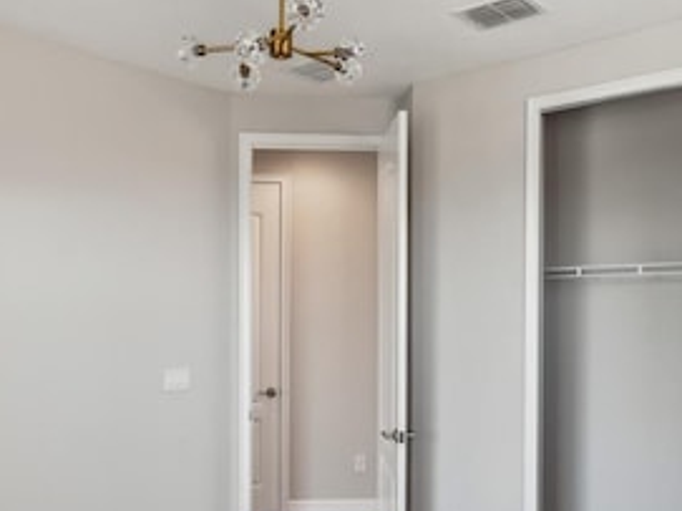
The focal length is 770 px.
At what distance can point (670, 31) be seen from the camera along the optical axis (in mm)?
3264

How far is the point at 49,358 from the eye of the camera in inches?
133

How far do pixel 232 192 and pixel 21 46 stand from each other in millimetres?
1312

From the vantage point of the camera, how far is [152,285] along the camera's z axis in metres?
3.84

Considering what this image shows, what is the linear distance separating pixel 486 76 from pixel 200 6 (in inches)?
56.8

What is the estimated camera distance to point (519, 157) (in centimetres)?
364

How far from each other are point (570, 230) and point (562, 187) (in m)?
0.24

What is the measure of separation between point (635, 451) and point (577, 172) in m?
1.49

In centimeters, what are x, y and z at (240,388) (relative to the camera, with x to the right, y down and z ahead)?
(-56, 74, 417)

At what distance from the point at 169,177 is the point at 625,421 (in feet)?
8.73

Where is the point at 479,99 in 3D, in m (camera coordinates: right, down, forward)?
(0.67, -0.75, 3.81)

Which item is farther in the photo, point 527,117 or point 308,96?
point 308,96

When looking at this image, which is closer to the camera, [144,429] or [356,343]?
[144,429]

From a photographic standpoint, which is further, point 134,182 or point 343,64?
point 134,182

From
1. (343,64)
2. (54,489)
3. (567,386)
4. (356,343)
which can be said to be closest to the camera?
(343,64)

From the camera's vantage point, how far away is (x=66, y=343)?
3.45 meters

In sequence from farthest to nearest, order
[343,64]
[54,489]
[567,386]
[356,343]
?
[356,343] → [567,386] → [54,489] → [343,64]

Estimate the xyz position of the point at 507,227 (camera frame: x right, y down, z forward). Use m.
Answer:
(0.78, -0.12, 3.65)

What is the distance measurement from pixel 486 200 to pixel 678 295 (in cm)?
107

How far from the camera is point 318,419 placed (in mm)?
5426

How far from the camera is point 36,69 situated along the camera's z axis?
342 centimetres

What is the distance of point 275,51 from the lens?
6.92 feet

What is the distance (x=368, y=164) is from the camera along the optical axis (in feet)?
18.1
